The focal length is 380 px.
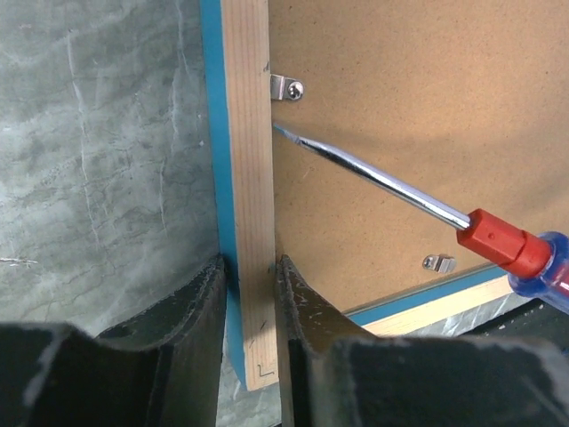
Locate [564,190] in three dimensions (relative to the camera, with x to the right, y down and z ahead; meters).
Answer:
(0.161, -0.013, 0.226)

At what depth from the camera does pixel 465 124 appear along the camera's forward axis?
0.574 feet

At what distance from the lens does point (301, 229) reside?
0.505ft

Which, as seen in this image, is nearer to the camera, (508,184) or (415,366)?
(415,366)

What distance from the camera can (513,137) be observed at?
19.2cm

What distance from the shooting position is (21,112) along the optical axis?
106 millimetres

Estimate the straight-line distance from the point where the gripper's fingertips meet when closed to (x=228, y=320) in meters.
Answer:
0.03

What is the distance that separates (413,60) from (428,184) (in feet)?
0.18

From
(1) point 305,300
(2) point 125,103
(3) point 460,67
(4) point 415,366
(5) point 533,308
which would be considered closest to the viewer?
(4) point 415,366

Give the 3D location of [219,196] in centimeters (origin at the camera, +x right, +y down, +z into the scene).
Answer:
(-2.3, -0.6, 13.6)

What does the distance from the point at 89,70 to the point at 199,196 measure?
0.174 ft

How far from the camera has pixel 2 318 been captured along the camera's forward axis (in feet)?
0.40

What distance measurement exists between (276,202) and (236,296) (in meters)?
0.04

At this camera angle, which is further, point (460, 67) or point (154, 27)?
point (460, 67)

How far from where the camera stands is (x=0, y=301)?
4.71 inches

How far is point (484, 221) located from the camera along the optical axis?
12.5 centimetres

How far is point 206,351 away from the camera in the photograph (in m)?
0.08

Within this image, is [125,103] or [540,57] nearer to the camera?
[125,103]

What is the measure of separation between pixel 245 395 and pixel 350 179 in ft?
0.37

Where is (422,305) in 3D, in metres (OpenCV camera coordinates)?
(0.067, 0.045, 0.188)

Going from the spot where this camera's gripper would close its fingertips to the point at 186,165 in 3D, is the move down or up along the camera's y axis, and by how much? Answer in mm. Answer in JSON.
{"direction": "up", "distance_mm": 35}

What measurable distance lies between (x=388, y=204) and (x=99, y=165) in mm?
116

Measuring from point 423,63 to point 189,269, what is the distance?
123mm

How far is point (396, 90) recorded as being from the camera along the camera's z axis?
0.15m

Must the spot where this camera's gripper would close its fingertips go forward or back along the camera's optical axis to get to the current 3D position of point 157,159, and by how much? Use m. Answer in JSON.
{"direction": "back", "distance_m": 0.021}

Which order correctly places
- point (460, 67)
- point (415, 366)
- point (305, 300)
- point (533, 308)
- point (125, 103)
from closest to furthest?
point (415, 366), point (305, 300), point (125, 103), point (460, 67), point (533, 308)

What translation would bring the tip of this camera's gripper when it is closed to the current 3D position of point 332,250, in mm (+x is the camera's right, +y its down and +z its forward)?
(33, -3, 16)
